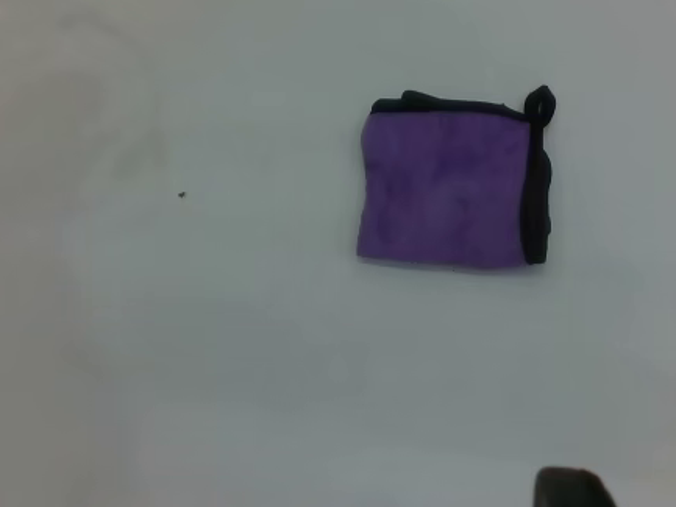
> Given the point at <675, 397> and the point at <476, 100>, return the one farther from the camera.
The point at <476, 100> is further.
> What's the camera depth reading for the point at <85, 58>?
Close to 65.8 cm.
> The point at <537, 400> — depth?
About 50.3 cm.
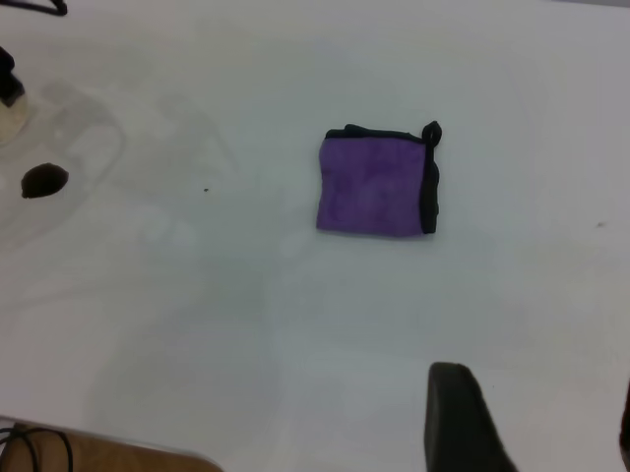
> Given the point at <458, 30> and the point at <193, 292>, return the one farther from the camera.
The point at <458, 30> is further.
> What's the camera depth reading for the point at <163, 299>?
Close to 52.6 cm.
> The point at <489, 223> — depth?
About 55.3 cm.
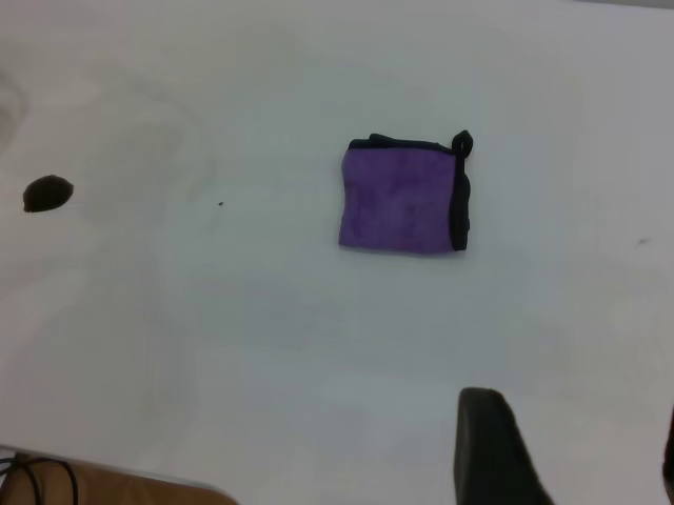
> Given the point at <187, 24> and the point at <490, 425>, return the one farther from the camera.
The point at <187, 24> is further.
> What's the camera depth reading for the point at <399, 152>?
Close to 58.7 cm.
> The point at <635, 248> — depth?
About 54.4 cm.
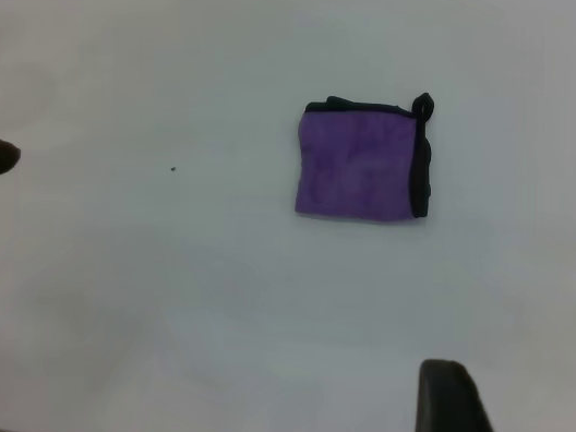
> Given the point at <339, 238> and the point at <208, 106>, return the one farther from the camera.
The point at <208, 106> is further.
> What's the camera depth reading for the point at <432, 344>?
Close to 49.1 cm.
> The point at <47, 132> — depth?
About 61.8 cm.
